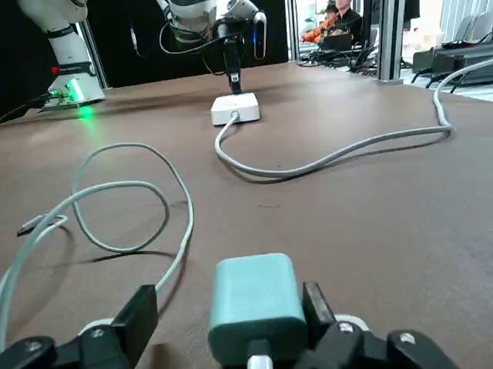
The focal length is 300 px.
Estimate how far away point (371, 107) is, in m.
0.53
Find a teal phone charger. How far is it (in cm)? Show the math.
Location: (256, 299)
Opposite edges: (211, 314), (300, 304)
Apparent size = sqrt((300 - 211)**2 + (314 - 304)**2) = 90 px
Physical size ~ 3.8 cm
Depth = focal length * physical size / apparent size = 300 * 3.8 / 90 = 12.7 cm
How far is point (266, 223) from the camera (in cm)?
23.1
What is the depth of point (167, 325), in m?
0.15
